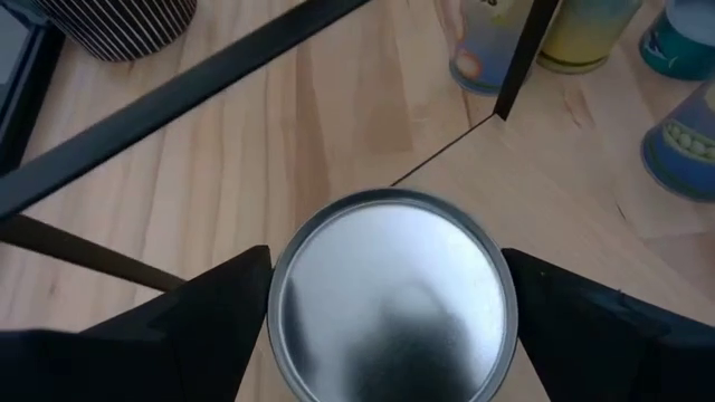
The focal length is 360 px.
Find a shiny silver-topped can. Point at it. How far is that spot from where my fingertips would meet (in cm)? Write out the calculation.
Where the fingertips would meet: at (393, 267), depth ≈ 11.0 cm
Shiny silver-topped can: at (391, 296), depth ≈ 9.5 cm
Forward = object depth - fingertip depth = 9.5 - 11.0 = -1.5 cm
Right of the fingertips ≈ -0.2 cm
Down from the fingertips ≈ 0.5 cm
Distance = √(forward² + right² + down²) = √((-1.5)² + (-0.2)² + 0.5²) = 1.6 cm
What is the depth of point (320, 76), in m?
0.319
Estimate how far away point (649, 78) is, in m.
0.285
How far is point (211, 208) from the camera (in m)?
0.278
